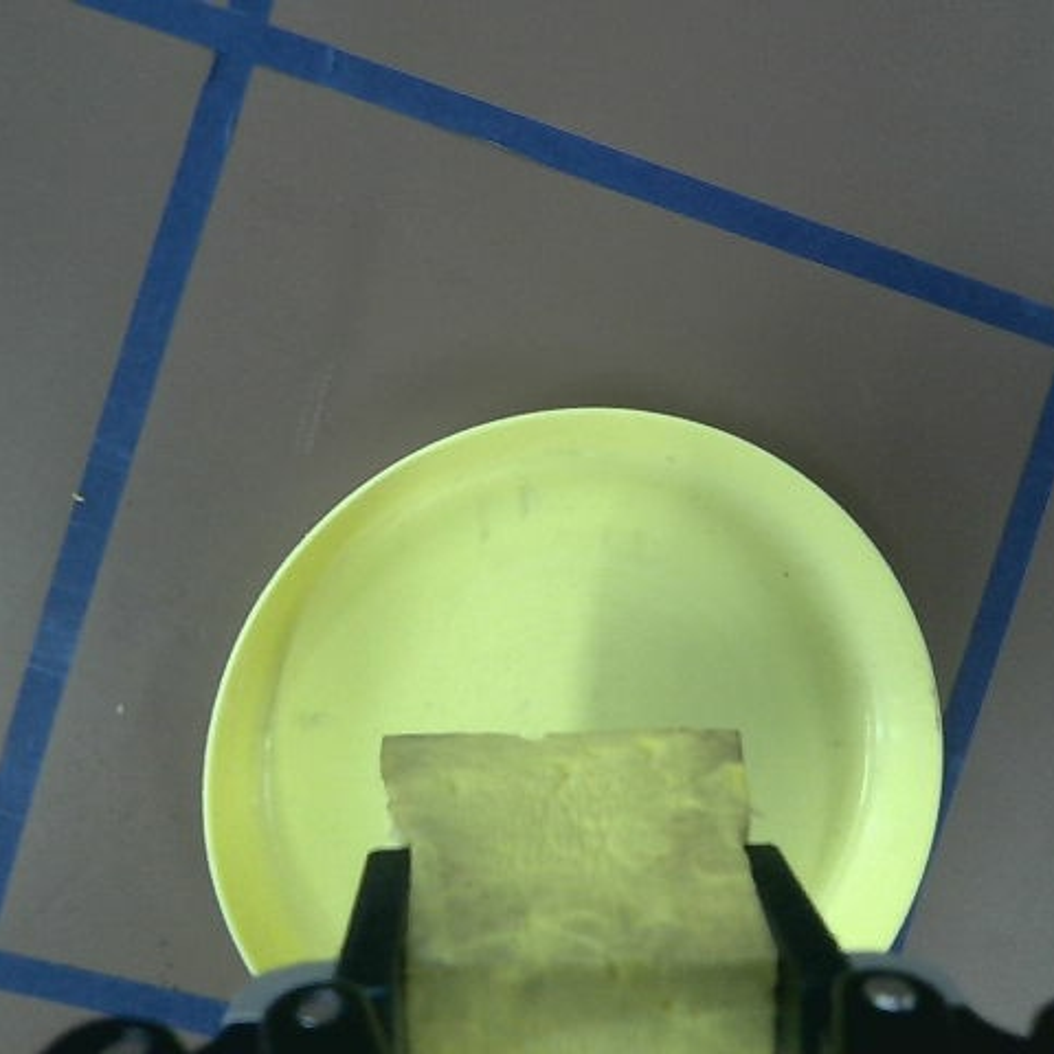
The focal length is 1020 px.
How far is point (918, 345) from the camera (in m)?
0.273
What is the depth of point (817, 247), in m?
0.268
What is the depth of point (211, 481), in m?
0.252
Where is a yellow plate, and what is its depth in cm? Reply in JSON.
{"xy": [561, 569], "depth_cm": 26.1}
